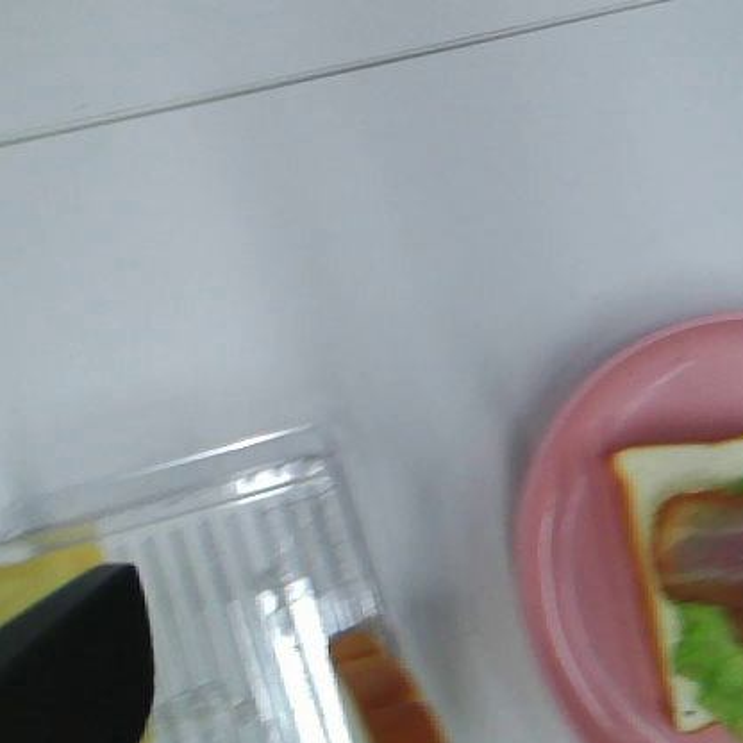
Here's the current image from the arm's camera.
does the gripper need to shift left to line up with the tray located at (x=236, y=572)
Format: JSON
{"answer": true}
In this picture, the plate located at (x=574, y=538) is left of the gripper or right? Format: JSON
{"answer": "right"}
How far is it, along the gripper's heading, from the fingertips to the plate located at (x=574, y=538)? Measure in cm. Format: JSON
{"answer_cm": 20.9}
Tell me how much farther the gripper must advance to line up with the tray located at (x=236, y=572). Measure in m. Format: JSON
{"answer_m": 0.201}
